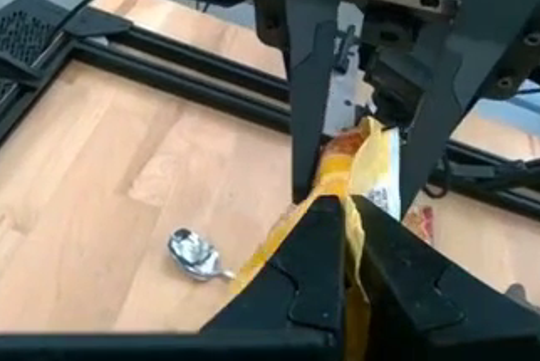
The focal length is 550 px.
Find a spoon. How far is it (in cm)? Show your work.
Position in the image: (197, 254)
Endpoints: (173, 232), (217, 276)
Apparent size = √((217 - 173)² + (276 - 232)²) = 62 px
True size ≈ 5.3 cm
Depth = focal length × true size / apparent size = 550 × 5.3 / 62 = 47.0 cm
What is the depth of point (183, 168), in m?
0.548
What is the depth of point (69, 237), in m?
0.454
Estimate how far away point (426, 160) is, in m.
0.156
